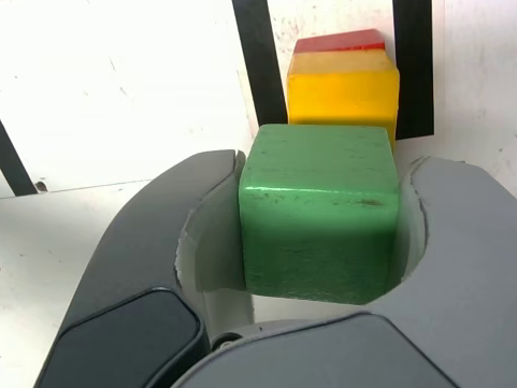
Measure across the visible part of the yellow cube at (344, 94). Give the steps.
Physical span ≈ 4.0 cm
Edges: (287, 90), (398, 99)
Span in the image = √((398 - 287)² + (99 - 90)²) = 111 px
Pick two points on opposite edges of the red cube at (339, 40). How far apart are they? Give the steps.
Physical span ≈ 4.4 cm
Edges: (295, 43), (384, 38)
Span in the image = √((384 - 295)² + (43 - 38)²) = 89 px
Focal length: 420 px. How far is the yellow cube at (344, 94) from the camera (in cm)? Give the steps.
Distance = focal length × physical span / span in the image = 420 × 4.0 / 111 = 15.1 cm
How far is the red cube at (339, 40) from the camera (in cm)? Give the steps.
Distance = focal length × physical span / span in the image = 420 × 4.4 / 89 = 20.8 cm
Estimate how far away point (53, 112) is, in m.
0.268
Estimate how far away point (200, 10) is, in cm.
22.4
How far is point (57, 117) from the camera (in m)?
0.269
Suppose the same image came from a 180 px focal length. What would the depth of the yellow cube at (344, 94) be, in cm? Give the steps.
Distance = focal length × physical span / span in the image = 180 × 4.0 / 111 = 6.5 cm
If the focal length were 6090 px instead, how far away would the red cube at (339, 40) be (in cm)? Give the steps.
Distance = focal length × physical span / span in the image = 6090 × 4.4 / 89 = 301.1 cm
